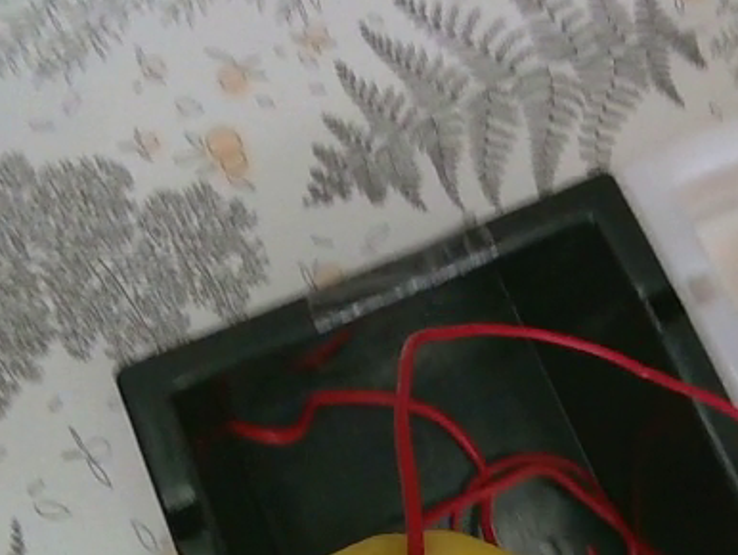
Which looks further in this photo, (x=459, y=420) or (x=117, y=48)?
(x=117, y=48)

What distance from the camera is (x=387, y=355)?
0.762ft

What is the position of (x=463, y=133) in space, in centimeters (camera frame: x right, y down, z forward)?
(3.3, -5.0, 25.9)

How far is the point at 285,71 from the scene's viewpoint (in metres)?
0.263

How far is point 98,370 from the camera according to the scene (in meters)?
0.232

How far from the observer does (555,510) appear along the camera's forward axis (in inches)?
8.75

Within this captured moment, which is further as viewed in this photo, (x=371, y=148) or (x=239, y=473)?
(x=371, y=148)

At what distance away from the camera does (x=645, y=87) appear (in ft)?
0.879

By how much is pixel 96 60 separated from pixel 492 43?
0.454ft

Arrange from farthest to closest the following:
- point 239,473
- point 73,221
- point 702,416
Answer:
point 73,221 > point 239,473 > point 702,416

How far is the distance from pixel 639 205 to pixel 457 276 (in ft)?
0.150

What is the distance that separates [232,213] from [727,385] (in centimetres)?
15.8

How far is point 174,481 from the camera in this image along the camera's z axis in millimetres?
149

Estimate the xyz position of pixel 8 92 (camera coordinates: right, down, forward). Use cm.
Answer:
(-12.1, -6.2, 25.5)

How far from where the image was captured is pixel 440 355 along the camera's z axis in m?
0.234

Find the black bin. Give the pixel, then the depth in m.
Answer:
[165, 433], 0.152 m

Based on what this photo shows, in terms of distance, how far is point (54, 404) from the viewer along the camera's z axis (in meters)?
0.228

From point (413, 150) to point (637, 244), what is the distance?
0.107m
